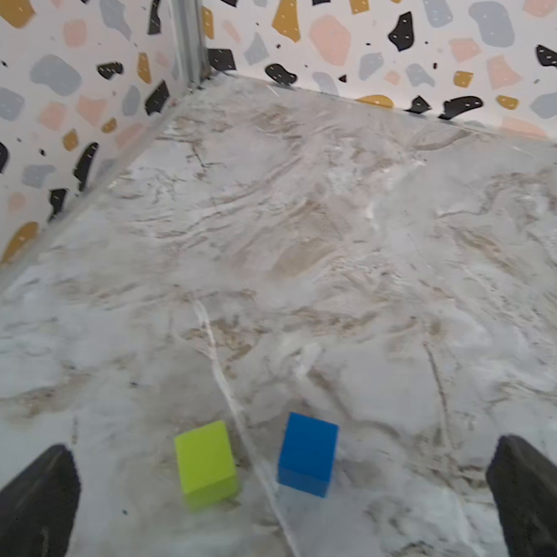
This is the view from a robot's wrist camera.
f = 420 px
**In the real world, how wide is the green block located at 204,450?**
about 1.2 in

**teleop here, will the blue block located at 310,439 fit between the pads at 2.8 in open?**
yes

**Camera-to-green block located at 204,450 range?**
about 9.4 in

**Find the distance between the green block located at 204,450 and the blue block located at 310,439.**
about 2.4 in

